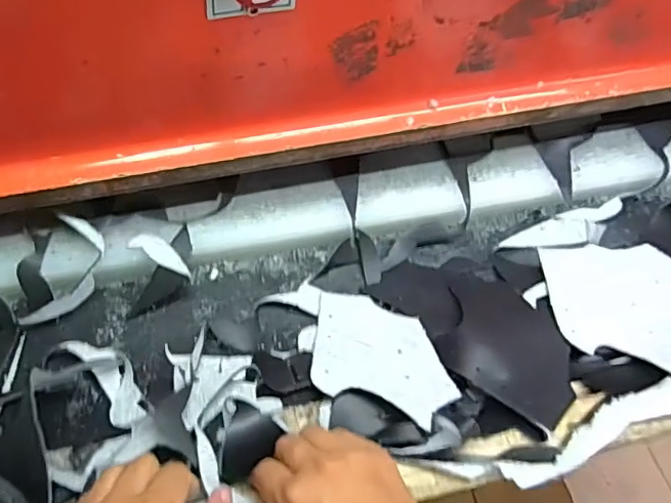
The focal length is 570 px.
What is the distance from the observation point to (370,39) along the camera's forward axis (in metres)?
0.430

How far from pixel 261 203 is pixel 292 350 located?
0.450ft

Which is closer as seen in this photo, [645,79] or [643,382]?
[643,382]

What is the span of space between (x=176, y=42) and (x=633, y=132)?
0.483 metres

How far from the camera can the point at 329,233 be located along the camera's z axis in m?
0.528

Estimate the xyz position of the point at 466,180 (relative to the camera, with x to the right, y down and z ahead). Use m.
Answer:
(0.121, -0.069, 0.568)

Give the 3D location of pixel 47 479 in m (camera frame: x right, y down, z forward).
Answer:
(-0.198, 0.155, 0.375)

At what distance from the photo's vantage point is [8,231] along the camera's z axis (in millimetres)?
466

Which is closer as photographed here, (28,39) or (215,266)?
(28,39)

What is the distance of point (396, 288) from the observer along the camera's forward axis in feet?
1.751

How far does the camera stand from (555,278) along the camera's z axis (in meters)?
0.538

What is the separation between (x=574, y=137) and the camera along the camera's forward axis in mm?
613

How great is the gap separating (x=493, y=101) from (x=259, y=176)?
22.3cm

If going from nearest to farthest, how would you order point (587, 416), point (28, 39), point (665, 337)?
point (28, 39) → point (587, 416) → point (665, 337)

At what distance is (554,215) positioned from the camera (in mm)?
610

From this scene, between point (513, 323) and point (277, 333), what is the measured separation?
0.652 ft

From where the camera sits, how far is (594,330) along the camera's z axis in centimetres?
50.9

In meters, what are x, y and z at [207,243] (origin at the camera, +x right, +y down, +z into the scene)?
(-0.117, -0.008, 0.495)

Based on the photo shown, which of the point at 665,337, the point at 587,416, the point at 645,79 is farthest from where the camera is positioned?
the point at 645,79

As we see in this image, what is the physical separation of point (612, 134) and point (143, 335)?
509 millimetres

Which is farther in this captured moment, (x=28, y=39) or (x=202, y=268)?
(x=202, y=268)

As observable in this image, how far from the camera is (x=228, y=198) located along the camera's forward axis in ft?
1.686

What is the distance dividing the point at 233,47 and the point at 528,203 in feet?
1.104
